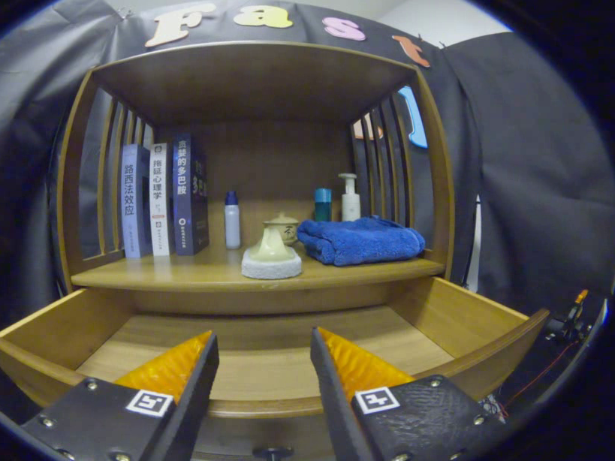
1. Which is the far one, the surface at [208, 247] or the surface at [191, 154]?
surface at [208, 247]
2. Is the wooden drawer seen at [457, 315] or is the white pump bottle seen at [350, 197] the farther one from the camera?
white pump bottle
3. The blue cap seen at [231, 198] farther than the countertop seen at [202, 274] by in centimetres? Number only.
22.1
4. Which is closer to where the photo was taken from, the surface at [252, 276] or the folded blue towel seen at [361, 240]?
surface at [252, 276]
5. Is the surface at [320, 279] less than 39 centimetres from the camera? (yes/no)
yes
